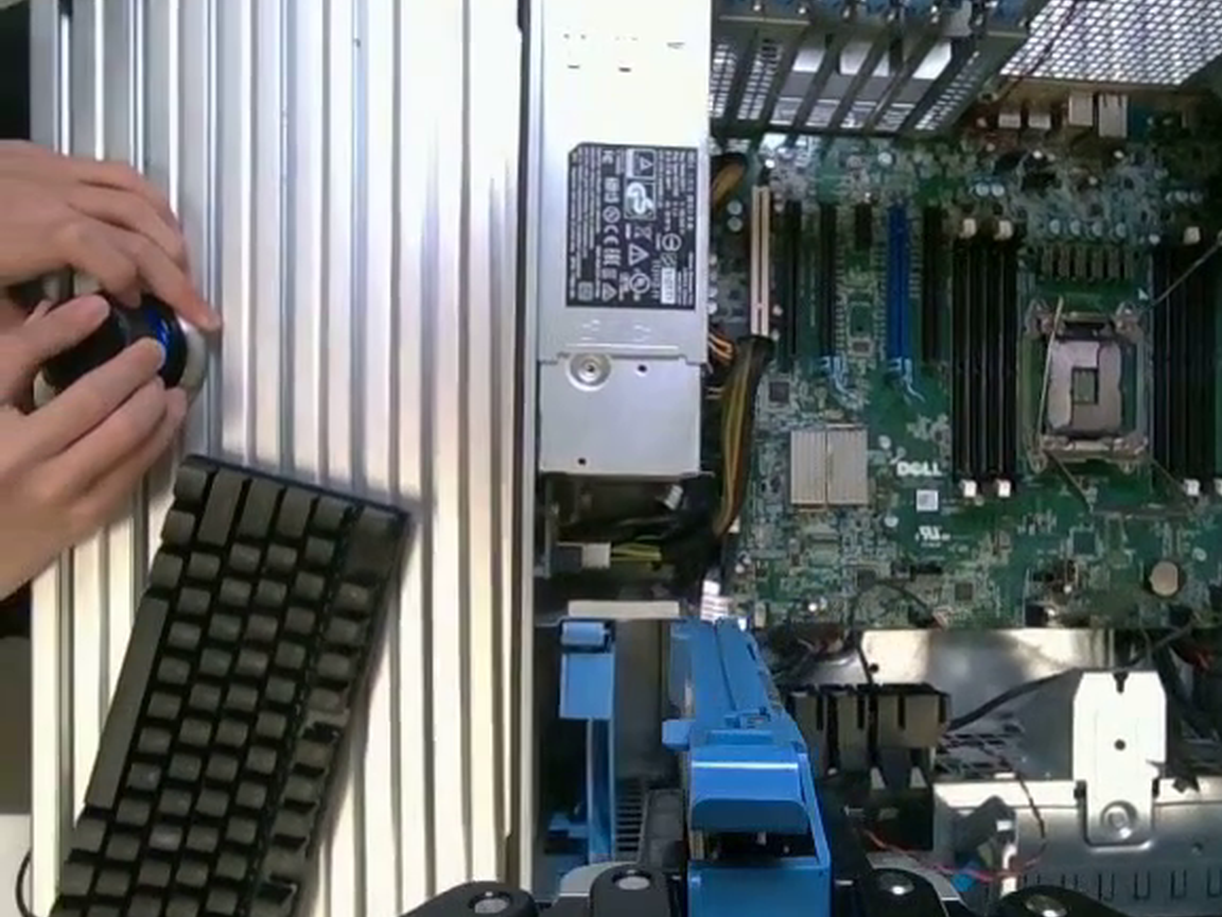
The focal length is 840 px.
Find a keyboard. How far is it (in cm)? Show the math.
Position in the image: (223, 720)
Edge pixels: (109, 718), (330, 785)
Apparent size = sqrt((330 - 109)^2 + (785 - 718)^2) = 231 px
Real size: about 12.2 cm
Distance from the camera = focal length * real size / apparent size = 840 * 12.2 / 231 = 44.4 cm
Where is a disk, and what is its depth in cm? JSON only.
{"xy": [745, 792], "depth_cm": 12.5}
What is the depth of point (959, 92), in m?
0.434
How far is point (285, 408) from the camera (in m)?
0.483
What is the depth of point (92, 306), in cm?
42.0
